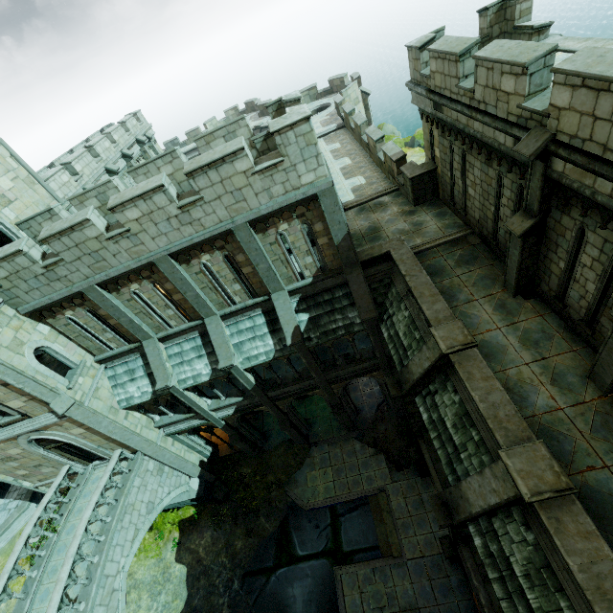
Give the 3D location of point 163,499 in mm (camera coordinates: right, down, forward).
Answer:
(-7453, 10045, 15953)

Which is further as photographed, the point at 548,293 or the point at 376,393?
the point at 376,393

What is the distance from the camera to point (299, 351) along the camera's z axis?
44.5 ft

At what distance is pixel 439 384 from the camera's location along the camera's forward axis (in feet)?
30.7

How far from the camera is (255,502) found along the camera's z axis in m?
18.1

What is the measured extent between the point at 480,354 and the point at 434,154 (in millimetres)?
9501

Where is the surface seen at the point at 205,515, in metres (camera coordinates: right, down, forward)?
(-6.10, 12.63, 18.50)

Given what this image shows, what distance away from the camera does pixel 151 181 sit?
9.66m

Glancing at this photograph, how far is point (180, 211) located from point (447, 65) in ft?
31.2

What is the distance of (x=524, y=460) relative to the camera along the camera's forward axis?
6152mm

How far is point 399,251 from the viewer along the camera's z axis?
39.3 ft

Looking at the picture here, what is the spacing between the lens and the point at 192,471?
18.1 m

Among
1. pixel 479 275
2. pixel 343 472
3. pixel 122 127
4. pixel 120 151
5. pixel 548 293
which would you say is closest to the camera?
pixel 548 293

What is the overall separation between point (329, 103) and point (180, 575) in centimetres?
4101

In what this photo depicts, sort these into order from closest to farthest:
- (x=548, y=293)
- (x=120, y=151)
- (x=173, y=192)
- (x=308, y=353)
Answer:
(x=548, y=293)
(x=173, y=192)
(x=308, y=353)
(x=120, y=151)

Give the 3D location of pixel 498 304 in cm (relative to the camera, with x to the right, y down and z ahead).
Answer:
(607, -8, 969)

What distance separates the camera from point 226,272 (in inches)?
479

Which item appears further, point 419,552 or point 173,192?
point 419,552

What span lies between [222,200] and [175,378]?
8.75 metres

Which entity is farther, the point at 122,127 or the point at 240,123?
the point at 122,127

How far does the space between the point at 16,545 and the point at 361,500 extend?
1546 cm

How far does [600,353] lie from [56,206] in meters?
19.1

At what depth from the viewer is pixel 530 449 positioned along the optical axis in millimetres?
6234
